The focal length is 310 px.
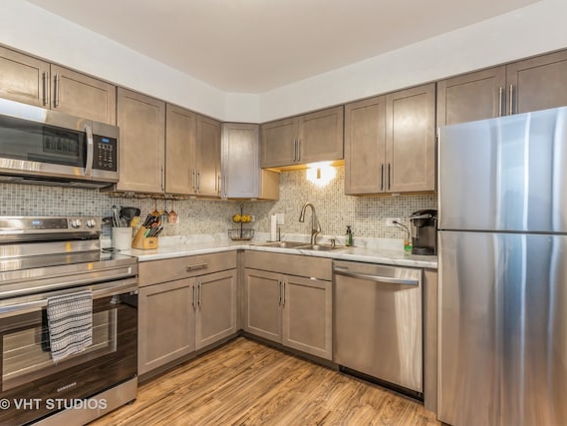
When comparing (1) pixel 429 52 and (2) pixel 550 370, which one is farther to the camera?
(1) pixel 429 52

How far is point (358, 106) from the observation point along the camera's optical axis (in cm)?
252

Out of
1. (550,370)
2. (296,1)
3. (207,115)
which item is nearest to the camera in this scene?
(550,370)

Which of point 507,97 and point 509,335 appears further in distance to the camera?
point 507,97

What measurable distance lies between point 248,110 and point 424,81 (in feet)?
5.53

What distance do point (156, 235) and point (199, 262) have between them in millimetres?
440

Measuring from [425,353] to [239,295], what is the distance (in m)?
1.63

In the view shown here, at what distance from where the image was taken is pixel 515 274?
152 cm

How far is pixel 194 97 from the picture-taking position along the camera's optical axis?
2.81 m

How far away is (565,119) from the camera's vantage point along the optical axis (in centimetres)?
142

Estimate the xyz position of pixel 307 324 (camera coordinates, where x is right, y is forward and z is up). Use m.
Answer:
(0.20, 2.50, -0.91)

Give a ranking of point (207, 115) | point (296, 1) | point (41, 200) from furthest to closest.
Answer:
point (207, 115)
point (41, 200)
point (296, 1)

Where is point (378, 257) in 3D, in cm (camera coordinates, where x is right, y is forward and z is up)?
(66, 211, -31)

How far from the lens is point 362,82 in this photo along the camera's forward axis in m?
2.49

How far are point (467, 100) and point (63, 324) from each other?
109 inches

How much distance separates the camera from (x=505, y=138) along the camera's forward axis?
156cm

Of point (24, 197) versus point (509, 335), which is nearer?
point (509, 335)

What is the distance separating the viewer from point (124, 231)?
247 centimetres

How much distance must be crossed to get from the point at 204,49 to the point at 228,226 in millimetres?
1900

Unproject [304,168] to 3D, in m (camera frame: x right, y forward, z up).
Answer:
(0.22, 3.17, 0.47)

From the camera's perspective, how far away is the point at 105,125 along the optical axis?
2.11 metres

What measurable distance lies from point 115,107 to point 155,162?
0.48m

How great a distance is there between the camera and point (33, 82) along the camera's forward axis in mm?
1851
